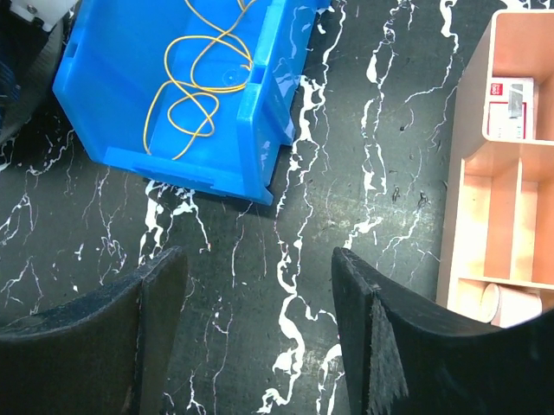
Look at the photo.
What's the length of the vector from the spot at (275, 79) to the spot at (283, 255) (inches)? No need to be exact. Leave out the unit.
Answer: 6
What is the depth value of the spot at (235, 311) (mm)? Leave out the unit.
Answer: 321
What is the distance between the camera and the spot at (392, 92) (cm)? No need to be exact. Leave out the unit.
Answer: 32
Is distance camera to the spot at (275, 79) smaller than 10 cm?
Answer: No.
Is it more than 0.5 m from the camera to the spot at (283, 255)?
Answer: No.
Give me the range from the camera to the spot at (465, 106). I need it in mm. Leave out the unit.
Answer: 273
